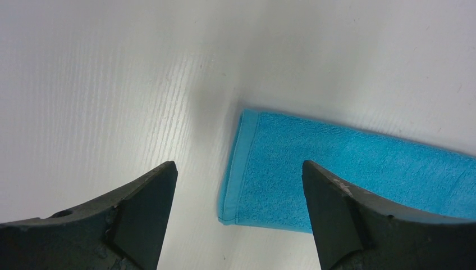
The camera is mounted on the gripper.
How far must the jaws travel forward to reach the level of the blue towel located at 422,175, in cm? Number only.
4.8
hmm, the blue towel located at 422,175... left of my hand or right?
right
